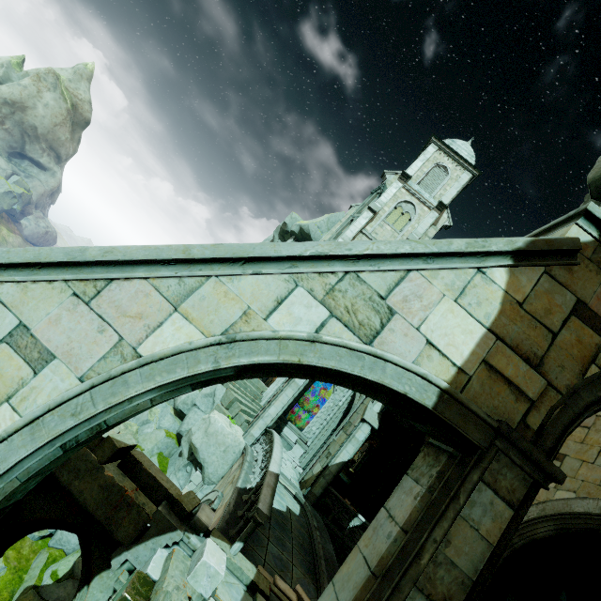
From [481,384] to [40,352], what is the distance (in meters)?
4.40

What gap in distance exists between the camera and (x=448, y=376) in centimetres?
315

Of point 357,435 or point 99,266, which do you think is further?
point 357,435

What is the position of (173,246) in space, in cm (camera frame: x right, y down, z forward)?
(-131, -55, 308)

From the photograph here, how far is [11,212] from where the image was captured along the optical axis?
43375mm

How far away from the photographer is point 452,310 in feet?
10.9

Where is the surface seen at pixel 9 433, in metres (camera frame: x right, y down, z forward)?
(-2.55, 1.16, 2.63)

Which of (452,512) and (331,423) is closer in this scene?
(452,512)

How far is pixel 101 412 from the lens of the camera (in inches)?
111

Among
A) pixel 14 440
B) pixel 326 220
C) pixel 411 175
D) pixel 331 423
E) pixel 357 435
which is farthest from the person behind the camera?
pixel 326 220

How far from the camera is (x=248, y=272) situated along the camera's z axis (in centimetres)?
316

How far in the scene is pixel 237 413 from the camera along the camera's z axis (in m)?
17.7

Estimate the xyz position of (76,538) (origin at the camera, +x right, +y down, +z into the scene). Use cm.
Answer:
(-1091, 1159, 1463)

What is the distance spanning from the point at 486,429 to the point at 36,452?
4.29m

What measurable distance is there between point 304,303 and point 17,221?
195 feet

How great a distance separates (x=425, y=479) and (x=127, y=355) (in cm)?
329

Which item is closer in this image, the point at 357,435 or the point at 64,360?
the point at 64,360

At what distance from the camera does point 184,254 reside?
3072mm

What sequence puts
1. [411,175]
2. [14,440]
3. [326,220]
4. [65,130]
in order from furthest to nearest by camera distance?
[65,130], [326,220], [411,175], [14,440]

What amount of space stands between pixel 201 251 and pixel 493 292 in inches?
128

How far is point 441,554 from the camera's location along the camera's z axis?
2.77 m

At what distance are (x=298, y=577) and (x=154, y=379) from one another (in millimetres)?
8534

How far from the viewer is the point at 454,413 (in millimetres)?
3057
